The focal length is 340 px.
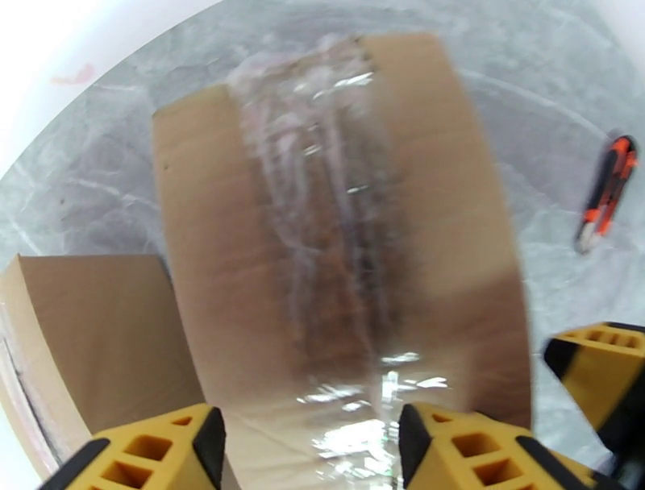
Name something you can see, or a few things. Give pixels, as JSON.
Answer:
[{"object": "orange-and-black utility knife", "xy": [601, 193]}]

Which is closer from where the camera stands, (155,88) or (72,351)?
(72,351)

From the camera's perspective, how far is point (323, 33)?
287mm

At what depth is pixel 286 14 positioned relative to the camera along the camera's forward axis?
0.962ft

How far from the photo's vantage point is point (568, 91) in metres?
0.252

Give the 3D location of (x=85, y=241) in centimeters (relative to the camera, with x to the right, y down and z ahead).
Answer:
(-26.3, -1.3, 31.9)

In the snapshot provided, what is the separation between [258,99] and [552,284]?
0.292 m

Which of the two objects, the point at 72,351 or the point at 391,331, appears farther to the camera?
the point at 72,351

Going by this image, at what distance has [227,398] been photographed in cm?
12.1

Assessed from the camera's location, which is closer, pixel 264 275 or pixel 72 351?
pixel 264 275

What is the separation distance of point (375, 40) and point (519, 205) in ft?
0.731

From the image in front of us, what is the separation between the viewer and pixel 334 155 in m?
0.115

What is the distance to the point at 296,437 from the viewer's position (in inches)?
4.64

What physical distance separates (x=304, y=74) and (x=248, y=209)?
0.056 metres

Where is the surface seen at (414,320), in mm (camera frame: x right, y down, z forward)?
(34, 23, 113)

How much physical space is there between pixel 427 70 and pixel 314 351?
11.3 centimetres

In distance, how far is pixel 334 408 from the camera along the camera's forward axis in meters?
0.116

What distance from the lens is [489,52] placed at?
26.5cm
